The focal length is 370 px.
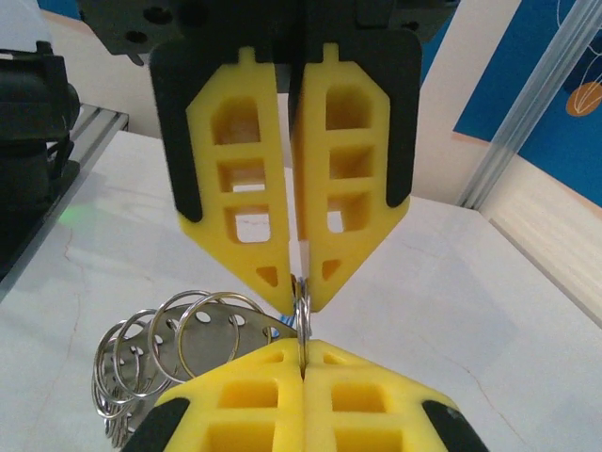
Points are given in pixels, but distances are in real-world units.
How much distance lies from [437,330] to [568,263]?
1.230 feet

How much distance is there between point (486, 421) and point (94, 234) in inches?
15.70

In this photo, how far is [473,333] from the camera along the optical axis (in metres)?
0.418

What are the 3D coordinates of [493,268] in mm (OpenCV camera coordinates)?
(303, 67, 574)

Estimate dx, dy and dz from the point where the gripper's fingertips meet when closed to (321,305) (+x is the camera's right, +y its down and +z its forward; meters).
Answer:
(0.004, -0.013, 0.002)

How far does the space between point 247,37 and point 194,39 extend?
1.1 cm

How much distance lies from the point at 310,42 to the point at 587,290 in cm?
69.2

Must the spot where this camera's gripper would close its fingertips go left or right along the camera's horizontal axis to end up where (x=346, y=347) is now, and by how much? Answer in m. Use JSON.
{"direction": "right", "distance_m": 0.042}

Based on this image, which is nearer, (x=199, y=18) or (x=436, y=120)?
(x=199, y=18)

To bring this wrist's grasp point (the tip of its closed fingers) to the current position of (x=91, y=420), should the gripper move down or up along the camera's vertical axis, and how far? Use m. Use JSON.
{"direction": "down", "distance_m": 0.085}

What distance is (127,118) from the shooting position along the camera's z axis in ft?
2.031

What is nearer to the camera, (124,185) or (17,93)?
(17,93)

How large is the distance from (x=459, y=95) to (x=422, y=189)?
0.673 feet

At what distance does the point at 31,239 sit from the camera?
32.7 cm

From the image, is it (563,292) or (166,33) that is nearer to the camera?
(166,33)

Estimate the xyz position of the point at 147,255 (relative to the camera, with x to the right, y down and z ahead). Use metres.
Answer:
(-0.147, 0.029, 0.357)

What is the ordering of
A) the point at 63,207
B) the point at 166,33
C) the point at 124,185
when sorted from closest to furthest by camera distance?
the point at 166,33, the point at 63,207, the point at 124,185

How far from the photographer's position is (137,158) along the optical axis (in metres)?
0.509

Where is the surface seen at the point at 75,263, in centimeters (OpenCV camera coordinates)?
(-19.5, 3.2, 32.1)

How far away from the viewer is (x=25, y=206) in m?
0.337

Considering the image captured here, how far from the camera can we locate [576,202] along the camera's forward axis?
62.4cm

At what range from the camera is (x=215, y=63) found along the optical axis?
0.259ft

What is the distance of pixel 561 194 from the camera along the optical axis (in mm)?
652

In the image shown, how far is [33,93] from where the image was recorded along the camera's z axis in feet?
0.930

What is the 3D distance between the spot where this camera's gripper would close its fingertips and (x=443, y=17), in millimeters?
102

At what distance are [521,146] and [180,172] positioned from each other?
837 millimetres

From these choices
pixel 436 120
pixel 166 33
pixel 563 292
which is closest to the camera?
pixel 166 33
